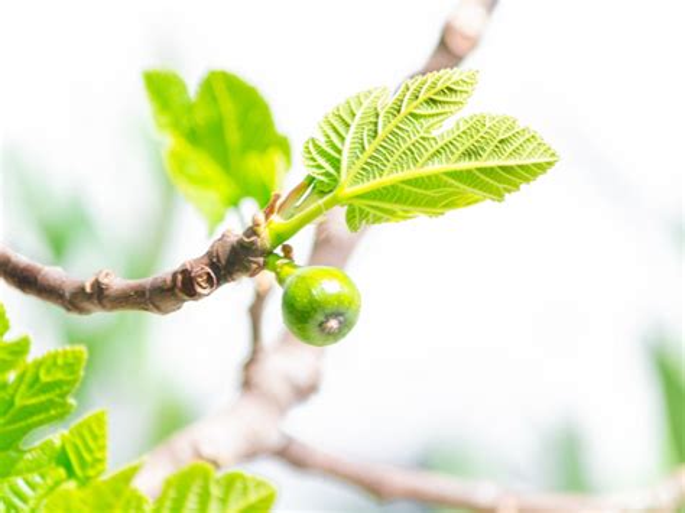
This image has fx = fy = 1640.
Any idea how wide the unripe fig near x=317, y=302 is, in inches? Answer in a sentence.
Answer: To grasp the unripe fig near x=317, y=302, the gripper must open about 0.7 in.
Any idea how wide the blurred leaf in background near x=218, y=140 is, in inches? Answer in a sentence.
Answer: To grasp the blurred leaf in background near x=218, y=140, the gripper must open about 1.2 in.
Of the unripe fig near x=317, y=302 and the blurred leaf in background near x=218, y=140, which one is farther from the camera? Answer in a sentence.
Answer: Given the blurred leaf in background near x=218, y=140 and the unripe fig near x=317, y=302, the farther one from the lens is the blurred leaf in background.
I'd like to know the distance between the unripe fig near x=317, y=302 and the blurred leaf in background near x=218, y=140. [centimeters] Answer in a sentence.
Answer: The 3D distance between the unripe fig near x=317, y=302 and the blurred leaf in background near x=218, y=140 comes to 12.2 cm.
